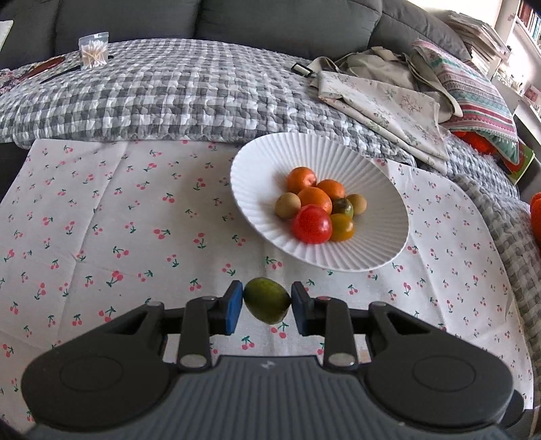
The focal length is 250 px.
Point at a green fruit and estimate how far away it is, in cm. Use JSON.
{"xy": [267, 300], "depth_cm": 13.4}
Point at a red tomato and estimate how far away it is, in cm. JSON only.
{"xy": [310, 226], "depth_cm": 22.1}
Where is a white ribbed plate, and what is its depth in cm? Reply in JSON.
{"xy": [262, 165], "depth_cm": 28.9}
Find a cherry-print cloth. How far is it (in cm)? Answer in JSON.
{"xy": [106, 229], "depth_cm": 22.4}
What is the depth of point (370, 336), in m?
0.09
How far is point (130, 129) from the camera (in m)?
0.30
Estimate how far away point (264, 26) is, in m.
0.59
